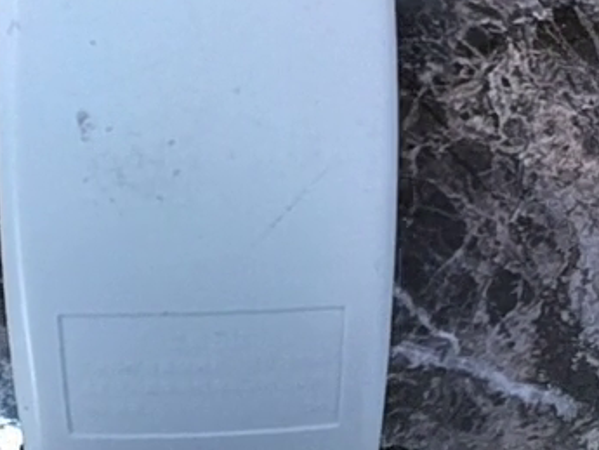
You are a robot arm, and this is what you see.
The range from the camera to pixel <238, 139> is 7.3 cm.
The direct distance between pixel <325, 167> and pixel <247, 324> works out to 2.3 cm.
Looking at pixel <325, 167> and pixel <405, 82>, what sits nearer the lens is pixel <325, 167>.
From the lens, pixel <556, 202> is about 10.6 cm away.
